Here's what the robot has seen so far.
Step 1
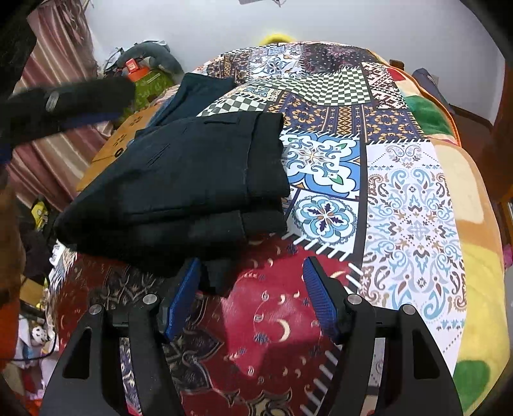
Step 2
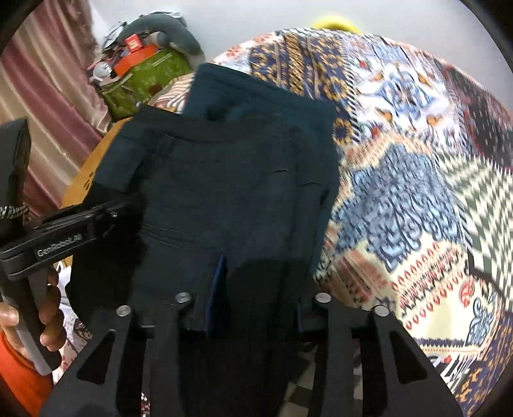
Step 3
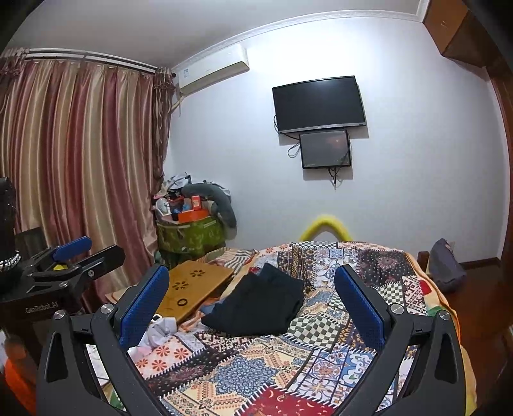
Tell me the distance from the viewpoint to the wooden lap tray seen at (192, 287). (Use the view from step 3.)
0.831 m

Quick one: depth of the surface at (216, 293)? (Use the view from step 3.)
0.849 m

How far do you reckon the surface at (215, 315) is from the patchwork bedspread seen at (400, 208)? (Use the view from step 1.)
0.184 m

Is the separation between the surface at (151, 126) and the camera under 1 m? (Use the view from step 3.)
No

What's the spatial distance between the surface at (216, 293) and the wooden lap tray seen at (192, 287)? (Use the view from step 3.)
0.114 m

